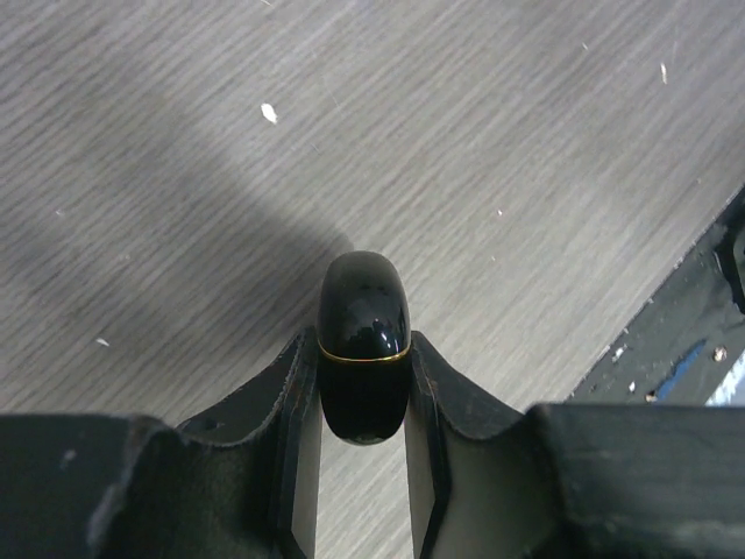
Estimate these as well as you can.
| measured fingertip distance to the charging case at pixel x=363, y=333 | 1.7 inches |
